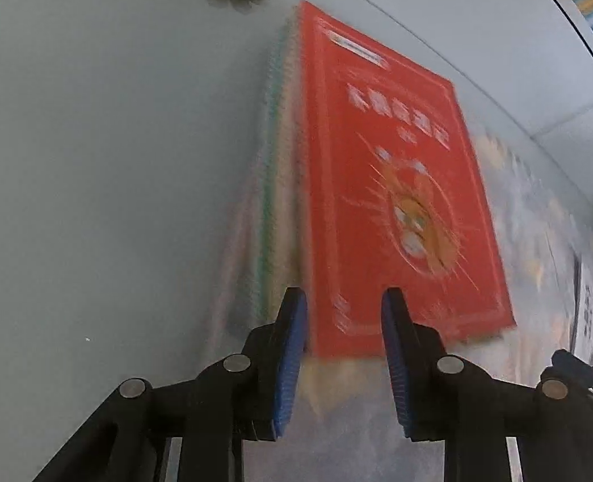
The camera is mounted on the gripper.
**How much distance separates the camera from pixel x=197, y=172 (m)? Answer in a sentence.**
The depth is 0.178 metres.

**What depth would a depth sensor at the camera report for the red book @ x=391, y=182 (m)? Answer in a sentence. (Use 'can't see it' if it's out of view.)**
It's about 0.185 metres away.

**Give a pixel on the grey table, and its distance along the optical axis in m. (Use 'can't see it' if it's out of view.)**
x=62, y=171, 0.143 metres

